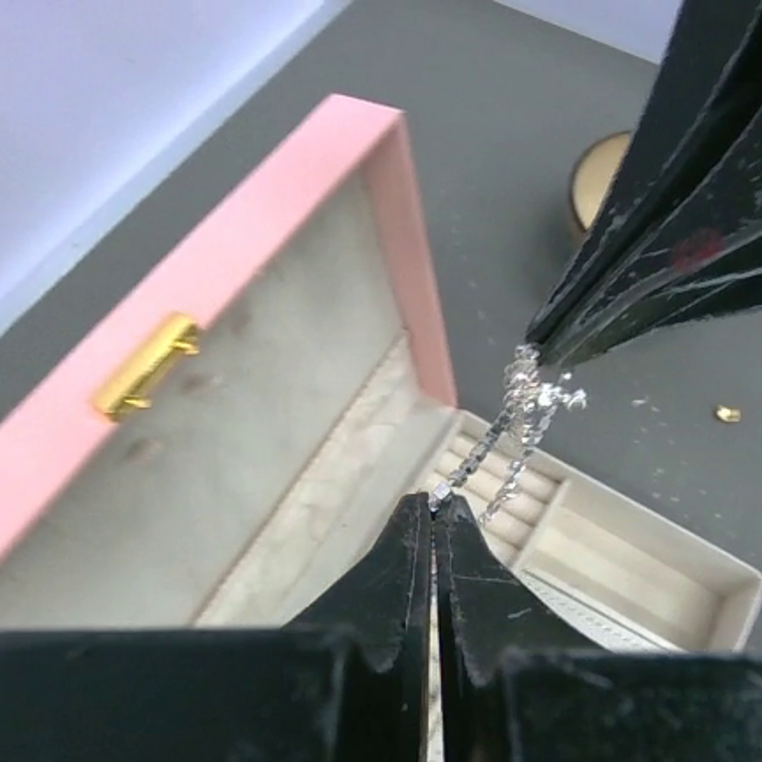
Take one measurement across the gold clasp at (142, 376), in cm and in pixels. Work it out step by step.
Actual size: about 3.0 cm
Edge pixels: (108, 414), (193, 323)
Size in the image = sqrt((193 - 108)^2 + (414 - 323)^2) = 125 px
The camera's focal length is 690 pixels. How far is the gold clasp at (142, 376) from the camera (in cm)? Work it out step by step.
Distance from the camera = focal length * actual size / size in the image = 690 * 3.0 / 125 = 16.6 cm
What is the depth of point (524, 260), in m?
0.505
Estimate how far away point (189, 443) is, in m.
0.221
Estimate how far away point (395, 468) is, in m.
0.341
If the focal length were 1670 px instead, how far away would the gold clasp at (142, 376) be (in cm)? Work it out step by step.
Distance from the camera = focal length * actual size / size in the image = 1670 * 3.0 / 125 = 40.1 cm
